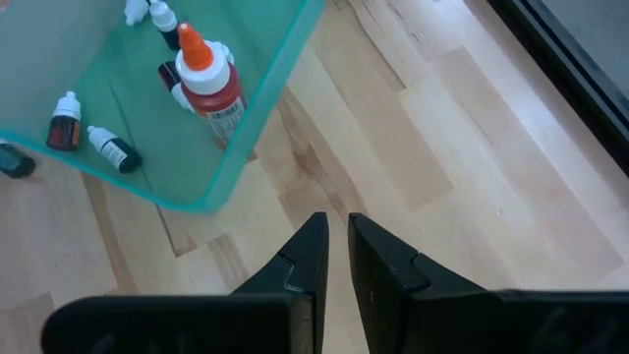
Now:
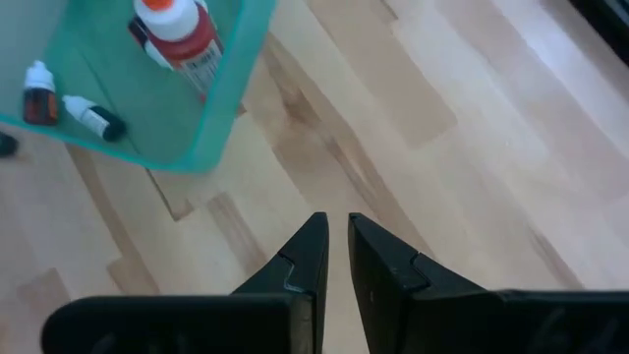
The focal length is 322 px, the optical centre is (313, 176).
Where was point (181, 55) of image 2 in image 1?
[208, 107]
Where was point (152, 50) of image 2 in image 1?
[179, 94]
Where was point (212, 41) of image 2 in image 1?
[238, 98]
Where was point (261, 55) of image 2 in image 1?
[277, 107]
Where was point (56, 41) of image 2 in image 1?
[88, 74]
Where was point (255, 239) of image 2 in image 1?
hidden
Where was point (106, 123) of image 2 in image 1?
[124, 156]
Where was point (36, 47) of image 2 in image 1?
[68, 77]
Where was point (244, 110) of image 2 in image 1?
[255, 157]
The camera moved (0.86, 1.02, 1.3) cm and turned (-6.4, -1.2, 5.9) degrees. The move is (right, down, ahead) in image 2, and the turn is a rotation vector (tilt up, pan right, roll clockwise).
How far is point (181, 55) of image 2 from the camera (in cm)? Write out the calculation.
Match in image 1: (208, 107)
Lens distortion: small
Corrected for the turn = (208, 107) rotated by (6.4, 1.2, -5.9) degrees = (204, 80)
Shift in y = 80 - 55 = 25 px
Pixels from centre = 80 - 176 = -96 px
Depth = (focal length * move down - pixels from centre * move ahead) / shift = (322 * 1.02 - (-96) * 1.3) / 25 = (328.44 - (-124.8)) / 25 = 453.24 / 25 = 18.1 cm
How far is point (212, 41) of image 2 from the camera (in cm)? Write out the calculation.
Match in image 1: (238, 98)
Lens distortion: small
Corrected for the turn = (238, 98) rotated by (6.4, 1.2, -5.9) degrees = (233, 67)
Shift in y = 67 - 41 = 26 px
Pixels from centre = 67 - 176 = -109 px
Depth = (focal length * move down - pixels from centre * move ahead) / shift = (322 * 1.02 - (-109) * 1.3) / 26 = (328.44 - (-141.7)) / 26 = 470.14 / 26 = 18.1 cm
